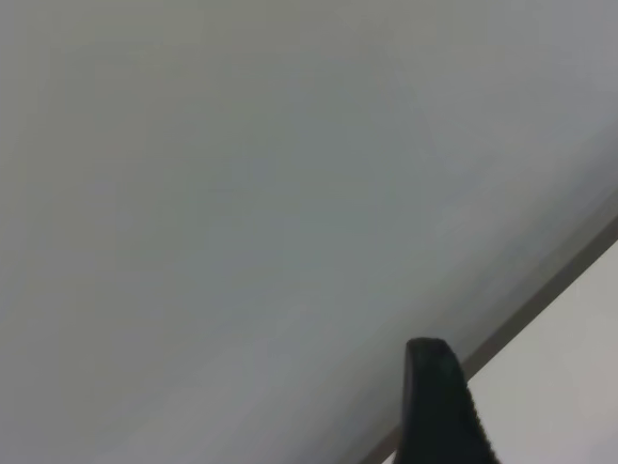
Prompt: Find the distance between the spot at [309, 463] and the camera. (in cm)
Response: 66.5 cm.

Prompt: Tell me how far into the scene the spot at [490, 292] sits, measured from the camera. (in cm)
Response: 68.3 cm.

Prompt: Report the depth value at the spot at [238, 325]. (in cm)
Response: 54.8 cm.

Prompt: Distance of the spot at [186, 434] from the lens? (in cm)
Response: 57.2 cm.

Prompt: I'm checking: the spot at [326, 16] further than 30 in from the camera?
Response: No.

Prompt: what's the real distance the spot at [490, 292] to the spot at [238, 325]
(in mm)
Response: 283 mm.

